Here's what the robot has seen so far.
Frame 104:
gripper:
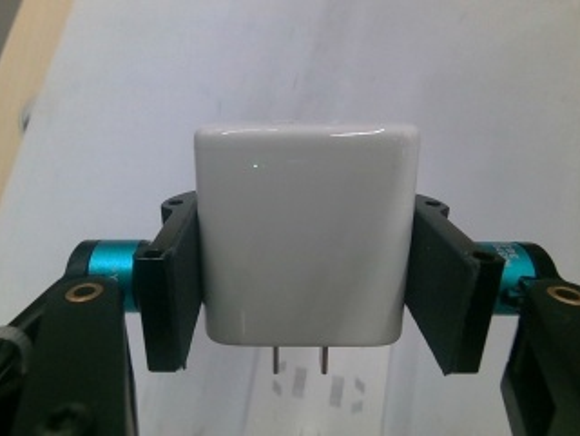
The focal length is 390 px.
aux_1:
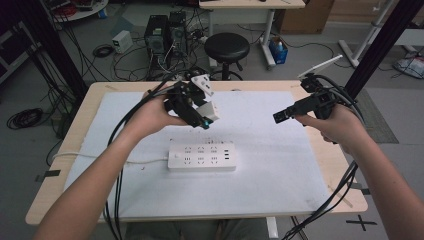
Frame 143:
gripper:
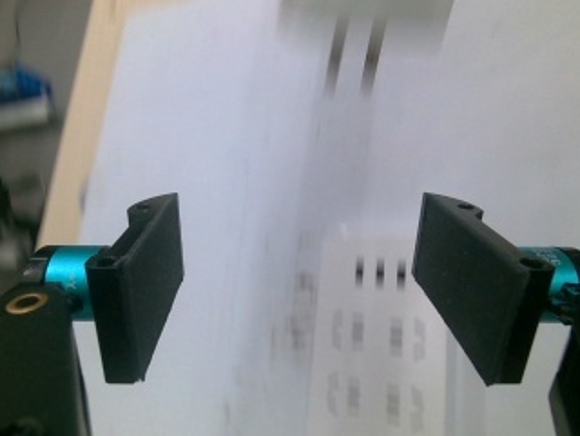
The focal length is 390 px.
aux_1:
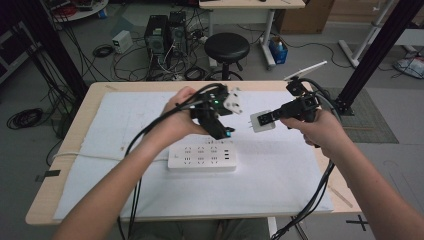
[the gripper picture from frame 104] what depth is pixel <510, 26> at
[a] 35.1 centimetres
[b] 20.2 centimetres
a
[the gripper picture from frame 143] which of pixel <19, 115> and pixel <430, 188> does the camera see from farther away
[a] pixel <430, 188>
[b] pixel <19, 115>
b
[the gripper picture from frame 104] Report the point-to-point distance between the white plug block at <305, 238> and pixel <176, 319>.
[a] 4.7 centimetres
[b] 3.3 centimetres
b
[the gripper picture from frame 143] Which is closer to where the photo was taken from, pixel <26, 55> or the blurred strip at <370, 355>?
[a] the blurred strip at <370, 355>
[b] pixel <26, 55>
a
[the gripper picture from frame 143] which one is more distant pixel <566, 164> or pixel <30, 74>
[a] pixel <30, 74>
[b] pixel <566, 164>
a
